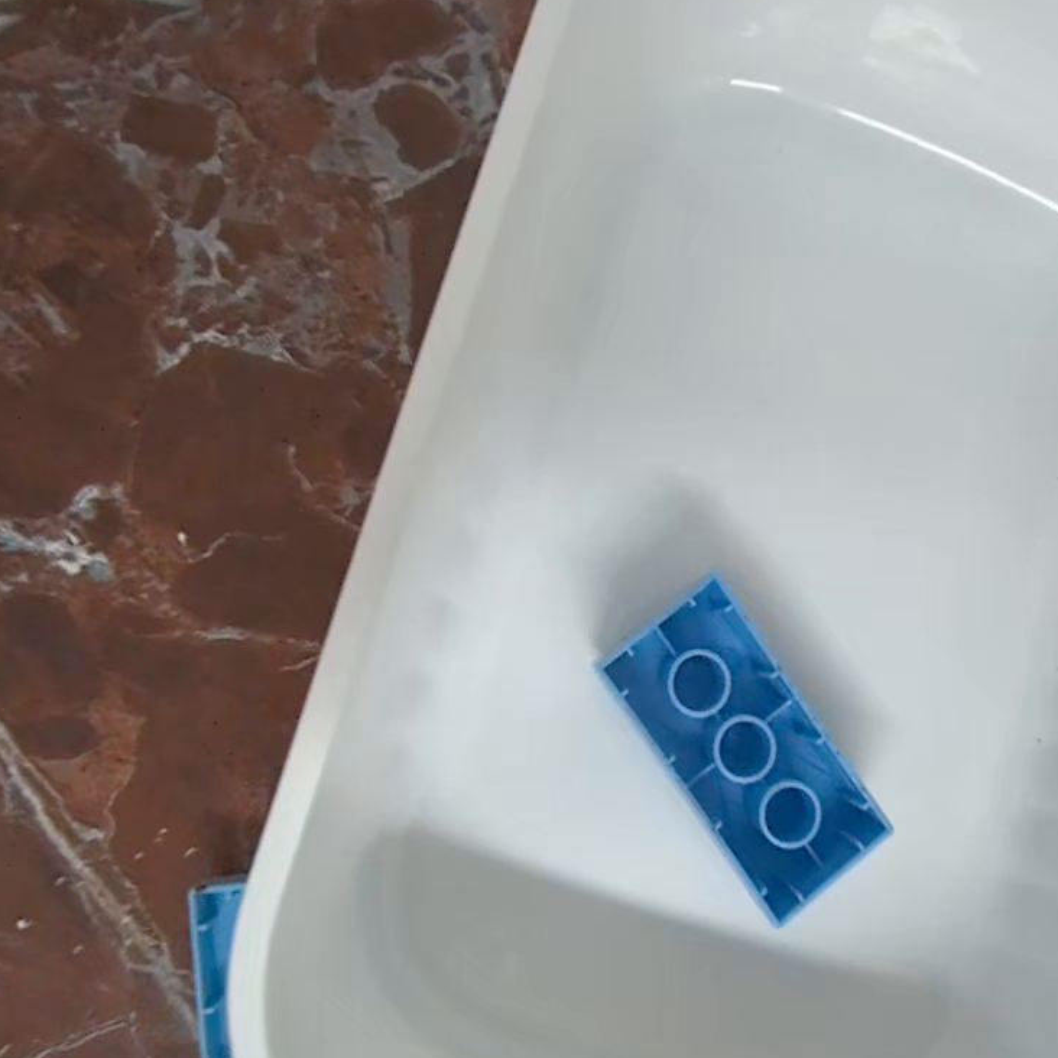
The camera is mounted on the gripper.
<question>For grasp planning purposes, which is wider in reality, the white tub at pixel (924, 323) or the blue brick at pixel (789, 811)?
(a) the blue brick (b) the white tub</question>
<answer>b</answer>
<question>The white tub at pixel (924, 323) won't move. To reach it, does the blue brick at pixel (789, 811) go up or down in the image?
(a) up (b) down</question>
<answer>a</answer>
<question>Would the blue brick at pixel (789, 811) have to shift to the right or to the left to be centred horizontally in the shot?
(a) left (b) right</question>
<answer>a</answer>
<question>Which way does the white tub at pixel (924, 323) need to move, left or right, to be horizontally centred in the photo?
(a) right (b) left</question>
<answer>b</answer>
